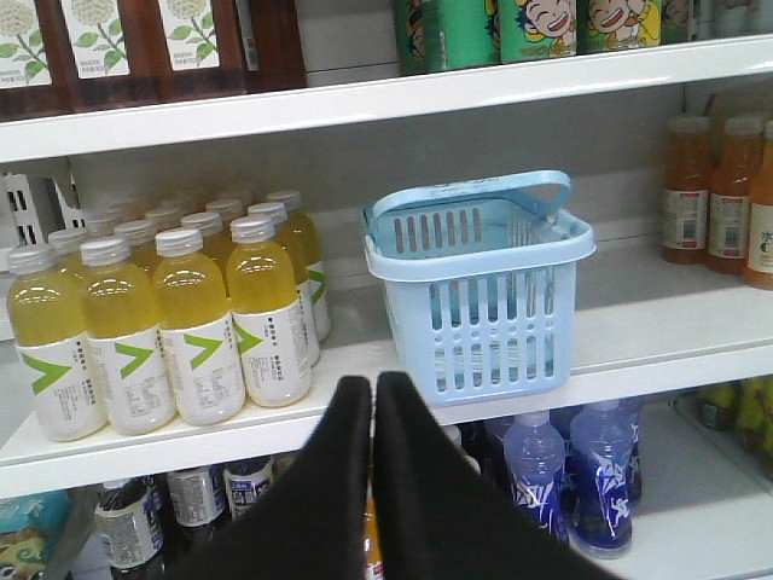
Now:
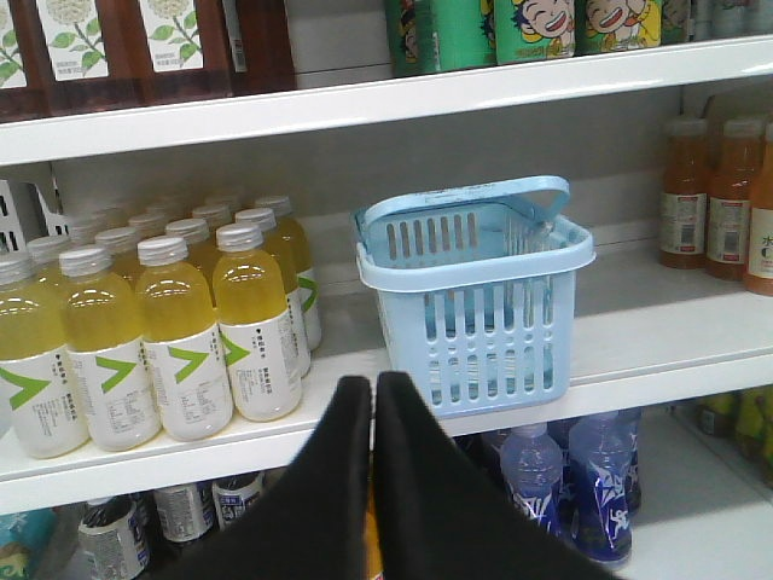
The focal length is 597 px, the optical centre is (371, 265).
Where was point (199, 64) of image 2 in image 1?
[215, 63]
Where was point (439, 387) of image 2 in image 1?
[443, 375]
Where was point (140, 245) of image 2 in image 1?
[158, 237]
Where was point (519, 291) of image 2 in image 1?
[522, 282]
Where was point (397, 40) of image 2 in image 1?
[405, 39]
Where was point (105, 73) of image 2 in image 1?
[126, 71]
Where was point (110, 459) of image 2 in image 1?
[127, 443]
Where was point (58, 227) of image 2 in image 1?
[75, 221]
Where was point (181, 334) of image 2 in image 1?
[196, 322]
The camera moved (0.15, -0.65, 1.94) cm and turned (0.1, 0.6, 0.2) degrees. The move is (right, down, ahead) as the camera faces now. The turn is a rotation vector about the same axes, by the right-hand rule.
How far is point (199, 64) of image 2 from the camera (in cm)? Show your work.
Same point in image 1: (215, 63)
Lens distortion: small
Without the rotation = (215, 63) rotated by (-0.1, -0.6, -0.2) degrees = (208, 64)
Disparity in x = 208 - 199 = 9 px, too small to triangulate
Depth by eye ≈ 49.4 cm
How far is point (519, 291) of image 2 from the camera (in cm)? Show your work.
Same point in image 1: (522, 282)
Lens distortion: small
Without the rotation = (522, 282) rotated by (-0.1, -0.6, -0.2) degrees = (515, 282)
Disparity in y = 282 - 291 = -9 px, too small to triangulate
Depth by eye ≈ 48.9 cm
